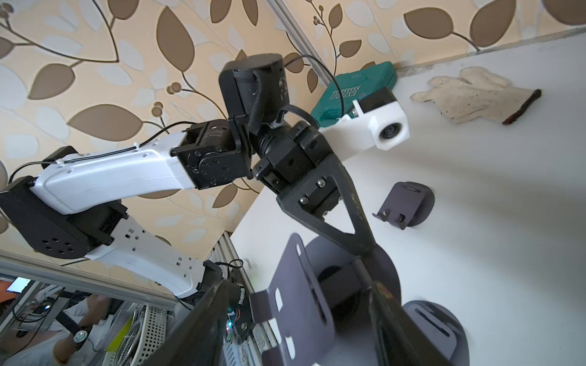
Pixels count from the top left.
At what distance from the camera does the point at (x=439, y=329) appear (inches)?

The depth is 10 inches.

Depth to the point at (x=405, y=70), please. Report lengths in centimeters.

Somewhere near 59 centimeters.

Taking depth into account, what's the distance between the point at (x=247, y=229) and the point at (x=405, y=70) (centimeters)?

Somewhere around 68 centimeters.

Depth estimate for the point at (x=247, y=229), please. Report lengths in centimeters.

Roughly 73 centimeters from the viewpoint.

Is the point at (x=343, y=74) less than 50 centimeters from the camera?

no

